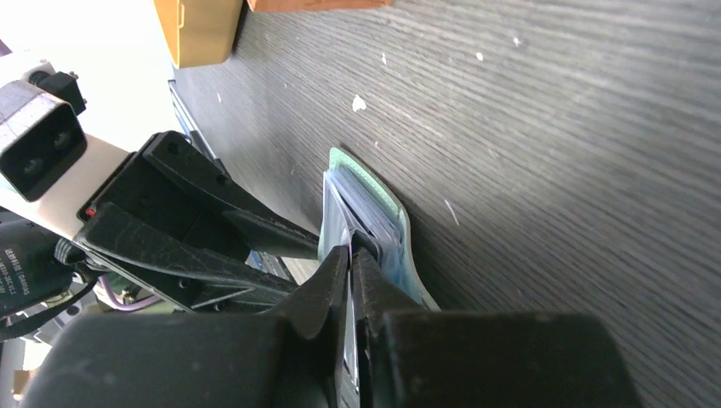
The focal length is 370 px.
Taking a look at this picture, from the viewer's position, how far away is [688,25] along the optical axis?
2.49 inches

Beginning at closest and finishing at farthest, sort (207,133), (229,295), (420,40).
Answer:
(420,40)
(229,295)
(207,133)

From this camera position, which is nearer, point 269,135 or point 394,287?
point 394,287

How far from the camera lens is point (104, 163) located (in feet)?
0.669

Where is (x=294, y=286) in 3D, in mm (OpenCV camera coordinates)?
(-35, 44, 207)

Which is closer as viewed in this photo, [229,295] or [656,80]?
[656,80]

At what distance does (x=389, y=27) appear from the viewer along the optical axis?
12.9cm

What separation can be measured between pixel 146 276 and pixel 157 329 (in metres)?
0.190

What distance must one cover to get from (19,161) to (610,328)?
21.6 cm

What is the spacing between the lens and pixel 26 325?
0.250 metres

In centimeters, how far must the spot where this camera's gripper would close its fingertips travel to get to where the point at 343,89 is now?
7.4

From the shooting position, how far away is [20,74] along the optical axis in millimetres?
164

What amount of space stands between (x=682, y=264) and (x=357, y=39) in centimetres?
12.6

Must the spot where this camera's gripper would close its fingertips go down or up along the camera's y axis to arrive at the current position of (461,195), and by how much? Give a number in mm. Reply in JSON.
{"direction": "up", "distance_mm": 22}

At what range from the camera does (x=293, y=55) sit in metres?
0.202

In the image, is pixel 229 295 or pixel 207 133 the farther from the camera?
pixel 207 133

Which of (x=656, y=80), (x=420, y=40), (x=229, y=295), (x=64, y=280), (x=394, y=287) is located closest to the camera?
(x=656, y=80)

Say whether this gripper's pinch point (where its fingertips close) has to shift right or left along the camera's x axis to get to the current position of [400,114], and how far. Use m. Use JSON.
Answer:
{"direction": "right", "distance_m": 0.019}

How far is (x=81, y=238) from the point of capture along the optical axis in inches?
6.84

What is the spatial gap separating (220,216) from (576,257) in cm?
19.1

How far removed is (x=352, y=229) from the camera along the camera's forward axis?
0.156 metres

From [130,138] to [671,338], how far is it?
86.4 cm

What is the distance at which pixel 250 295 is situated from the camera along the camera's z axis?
0.218 m

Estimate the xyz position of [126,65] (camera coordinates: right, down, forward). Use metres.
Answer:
(-0.419, -0.261, 0.665)

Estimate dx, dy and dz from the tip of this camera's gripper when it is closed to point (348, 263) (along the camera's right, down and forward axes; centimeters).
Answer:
(0.0, 0.2, -1.3)

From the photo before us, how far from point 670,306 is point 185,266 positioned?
0.191 metres

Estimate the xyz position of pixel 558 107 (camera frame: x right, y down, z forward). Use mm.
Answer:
(48, -24, 86)
